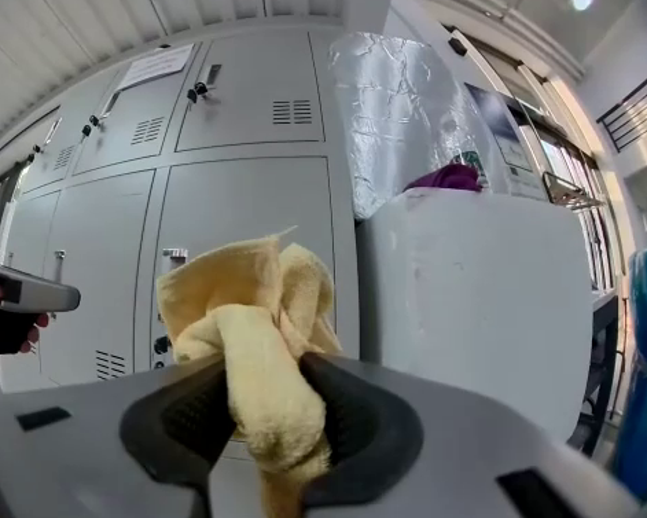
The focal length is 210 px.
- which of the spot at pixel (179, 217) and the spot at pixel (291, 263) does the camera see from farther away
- the spot at pixel (179, 217)
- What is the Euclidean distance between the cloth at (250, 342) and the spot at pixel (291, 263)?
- roughly 1.5 inches
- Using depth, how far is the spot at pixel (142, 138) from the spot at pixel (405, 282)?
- roughly 19.9 inches
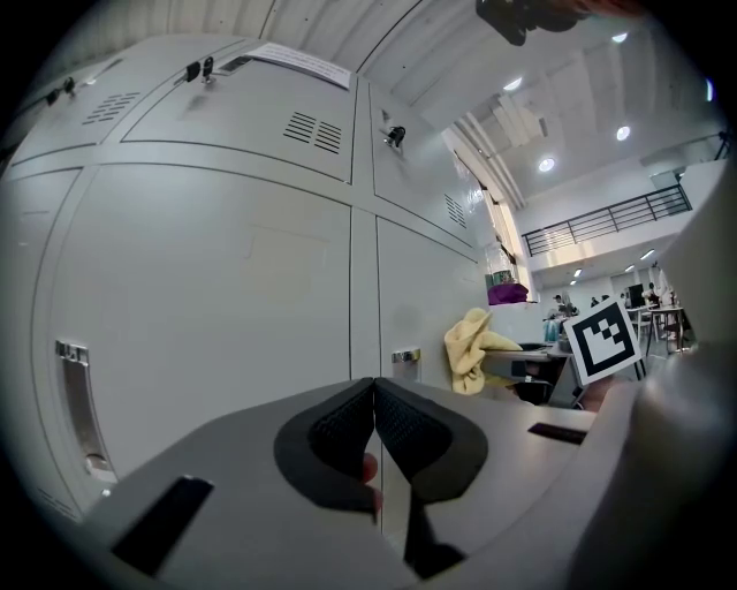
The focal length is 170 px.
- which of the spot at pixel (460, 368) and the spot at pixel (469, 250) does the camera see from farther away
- the spot at pixel (469, 250)
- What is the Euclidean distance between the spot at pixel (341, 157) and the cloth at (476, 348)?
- roughly 11.3 inches
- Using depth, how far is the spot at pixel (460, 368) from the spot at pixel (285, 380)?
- roughly 7.9 inches
